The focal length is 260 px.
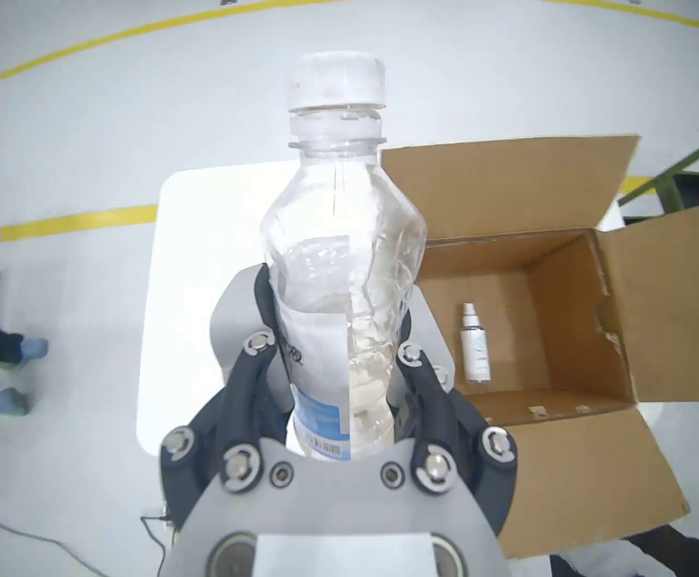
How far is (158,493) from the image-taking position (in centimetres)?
97.4

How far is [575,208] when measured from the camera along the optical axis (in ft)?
1.01

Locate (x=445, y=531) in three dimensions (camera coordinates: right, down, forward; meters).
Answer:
(0.022, 0.050, 0.052)

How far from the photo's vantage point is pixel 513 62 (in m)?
1.37

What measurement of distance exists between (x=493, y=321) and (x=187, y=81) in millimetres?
1974

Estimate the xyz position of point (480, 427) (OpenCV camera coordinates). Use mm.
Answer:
(42, 41, 76)

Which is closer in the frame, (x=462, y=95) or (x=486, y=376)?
(x=486, y=376)

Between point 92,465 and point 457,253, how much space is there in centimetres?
158.3

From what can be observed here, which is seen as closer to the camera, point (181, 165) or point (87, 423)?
point (87, 423)

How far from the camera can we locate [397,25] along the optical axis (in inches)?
57.53

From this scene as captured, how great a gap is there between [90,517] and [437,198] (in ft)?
5.56

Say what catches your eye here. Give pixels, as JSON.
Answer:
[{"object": "water bottle", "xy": [338, 234]}, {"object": "cardboard box", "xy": [567, 312]}]

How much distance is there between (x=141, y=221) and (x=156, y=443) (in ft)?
3.91

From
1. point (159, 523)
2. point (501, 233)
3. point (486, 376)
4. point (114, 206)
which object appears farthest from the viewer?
point (114, 206)

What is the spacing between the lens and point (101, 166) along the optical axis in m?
1.33

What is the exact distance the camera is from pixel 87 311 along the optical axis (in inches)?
45.55

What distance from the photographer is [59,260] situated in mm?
1218

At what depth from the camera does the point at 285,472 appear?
0.06 meters
